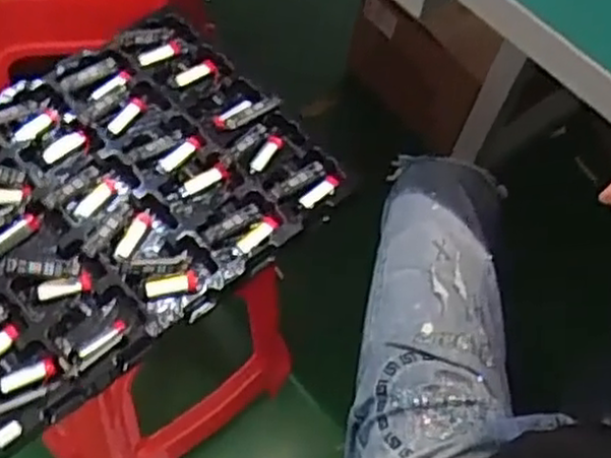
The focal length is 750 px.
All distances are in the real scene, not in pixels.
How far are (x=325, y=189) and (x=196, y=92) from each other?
0.612 feet

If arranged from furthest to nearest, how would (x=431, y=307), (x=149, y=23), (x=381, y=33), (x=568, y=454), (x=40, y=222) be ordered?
(x=381, y=33) > (x=149, y=23) > (x=40, y=222) > (x=431, y=307) > (x=568, y=454)

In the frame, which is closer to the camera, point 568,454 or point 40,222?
point 568,454

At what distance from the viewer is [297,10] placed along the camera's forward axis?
138.8 cm

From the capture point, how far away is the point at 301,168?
0.78 meters

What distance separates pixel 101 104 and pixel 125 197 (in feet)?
0.39

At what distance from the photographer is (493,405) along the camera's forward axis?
598 mm

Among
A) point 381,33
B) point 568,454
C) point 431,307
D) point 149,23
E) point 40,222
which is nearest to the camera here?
point 568,454

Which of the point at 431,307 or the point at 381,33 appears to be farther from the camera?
the point at 381,33

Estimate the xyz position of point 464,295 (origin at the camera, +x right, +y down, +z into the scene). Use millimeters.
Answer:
(137, 57, 658)

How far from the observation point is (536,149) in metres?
1.48

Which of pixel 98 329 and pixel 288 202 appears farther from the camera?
pixel 288 202

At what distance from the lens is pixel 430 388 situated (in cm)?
59.6

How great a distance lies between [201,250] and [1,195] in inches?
8.30

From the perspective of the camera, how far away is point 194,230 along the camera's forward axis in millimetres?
739

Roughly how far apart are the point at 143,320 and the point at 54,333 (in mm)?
82

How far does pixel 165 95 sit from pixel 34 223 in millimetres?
206

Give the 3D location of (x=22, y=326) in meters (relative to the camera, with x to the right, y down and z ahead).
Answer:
(-0.256, 0.088, 0.670)

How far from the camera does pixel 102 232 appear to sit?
710 millimetres

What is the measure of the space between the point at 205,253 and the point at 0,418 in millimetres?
236

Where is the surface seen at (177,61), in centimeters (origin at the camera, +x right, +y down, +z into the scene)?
(-14.6, -19.0, 85.5)

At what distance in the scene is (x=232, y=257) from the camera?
2.430ft

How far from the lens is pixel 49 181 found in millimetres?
753
